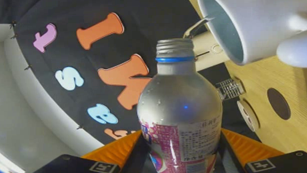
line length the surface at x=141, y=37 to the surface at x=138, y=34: 2.3 centimeters
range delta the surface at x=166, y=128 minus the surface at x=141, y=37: -56.2 centimeters
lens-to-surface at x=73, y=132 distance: 124.6 centimeters
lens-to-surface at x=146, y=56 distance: 70.1 centimeters
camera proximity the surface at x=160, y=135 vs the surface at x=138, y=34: the surface at x=160, y=135
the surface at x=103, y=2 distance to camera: 60.5 centimeters
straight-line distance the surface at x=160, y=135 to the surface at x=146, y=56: 62.8 centimeters
